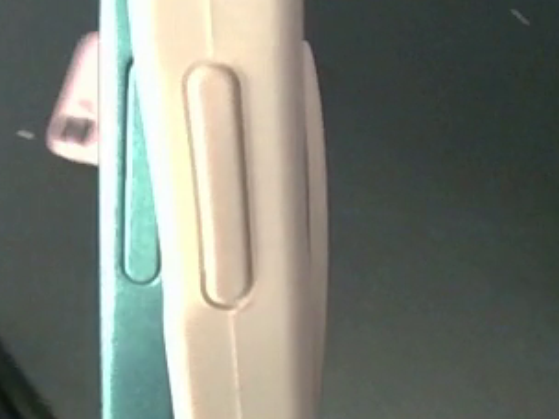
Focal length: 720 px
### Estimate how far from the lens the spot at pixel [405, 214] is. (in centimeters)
27.7 cm from the camera.

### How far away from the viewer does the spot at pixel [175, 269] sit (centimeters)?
About 5.5 cm from the camera.

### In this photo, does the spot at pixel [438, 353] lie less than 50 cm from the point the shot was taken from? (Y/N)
Y

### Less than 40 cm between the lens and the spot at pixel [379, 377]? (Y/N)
Y

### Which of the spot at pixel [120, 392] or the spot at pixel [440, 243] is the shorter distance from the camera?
It looks like the spot at pixel [120, 392] is nearer.

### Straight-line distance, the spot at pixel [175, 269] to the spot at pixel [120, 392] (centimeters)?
About 1.6 cm, straight-line.

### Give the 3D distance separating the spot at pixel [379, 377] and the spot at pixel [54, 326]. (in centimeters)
Close to 21.0 cm.

